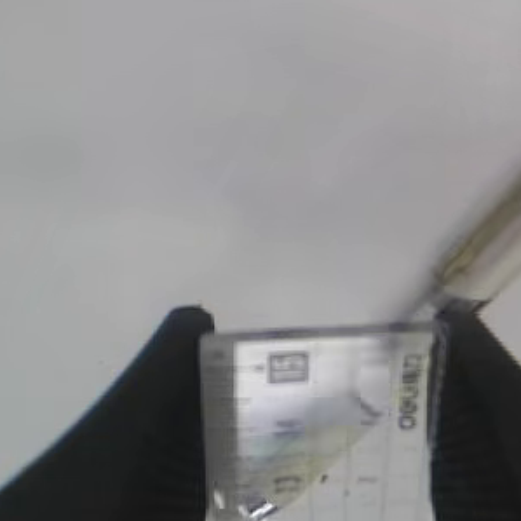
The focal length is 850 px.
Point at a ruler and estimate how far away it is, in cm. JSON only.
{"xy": [318, 417], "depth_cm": 10.6}
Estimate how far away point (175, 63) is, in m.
0.203
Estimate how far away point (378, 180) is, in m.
0.212
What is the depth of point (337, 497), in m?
0.113
